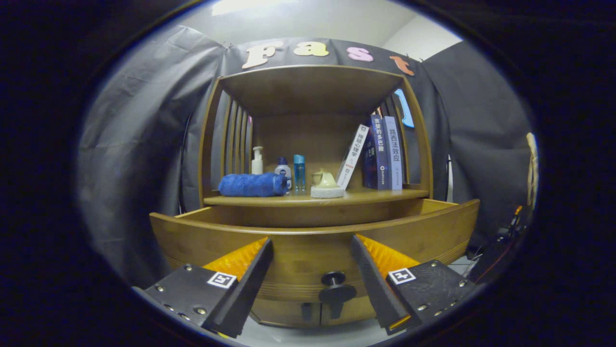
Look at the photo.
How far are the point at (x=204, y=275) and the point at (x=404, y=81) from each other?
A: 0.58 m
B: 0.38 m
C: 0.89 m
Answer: A
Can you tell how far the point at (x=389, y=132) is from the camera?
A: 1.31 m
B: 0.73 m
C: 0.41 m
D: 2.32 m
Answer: C
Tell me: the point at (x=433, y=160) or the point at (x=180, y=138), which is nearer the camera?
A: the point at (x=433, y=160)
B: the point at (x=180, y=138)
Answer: B
